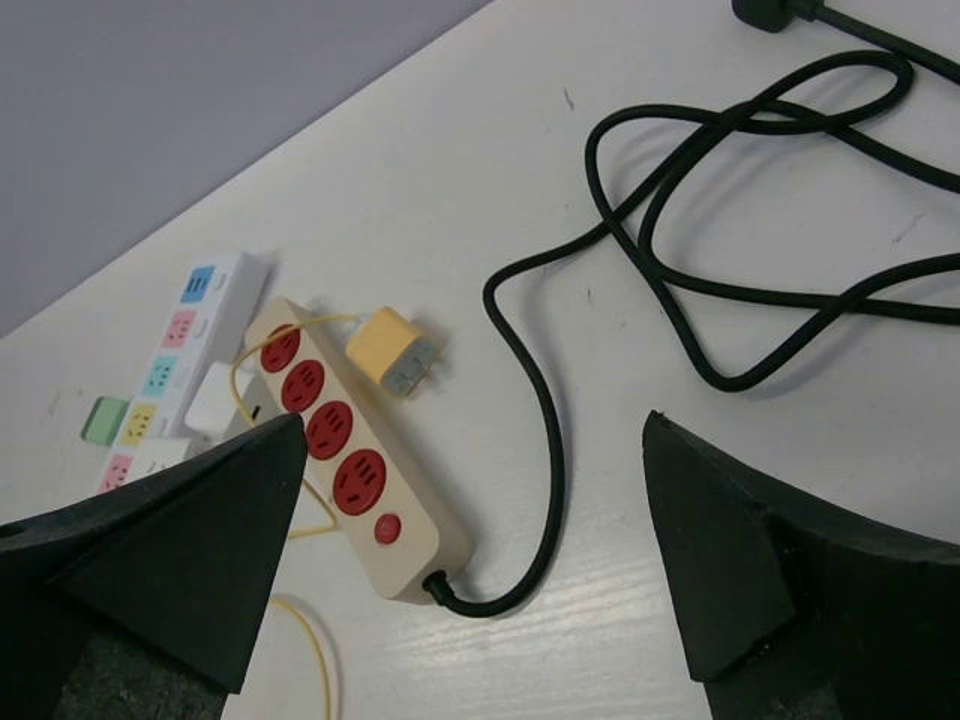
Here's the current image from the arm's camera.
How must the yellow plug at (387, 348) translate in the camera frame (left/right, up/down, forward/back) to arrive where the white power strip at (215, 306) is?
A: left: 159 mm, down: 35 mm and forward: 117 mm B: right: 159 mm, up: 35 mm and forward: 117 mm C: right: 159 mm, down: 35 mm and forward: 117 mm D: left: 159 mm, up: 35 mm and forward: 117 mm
D
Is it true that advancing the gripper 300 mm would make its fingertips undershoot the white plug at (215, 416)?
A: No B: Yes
A
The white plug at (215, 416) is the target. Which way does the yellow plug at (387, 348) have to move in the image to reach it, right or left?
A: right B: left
B
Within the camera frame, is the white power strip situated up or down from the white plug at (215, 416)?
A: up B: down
A
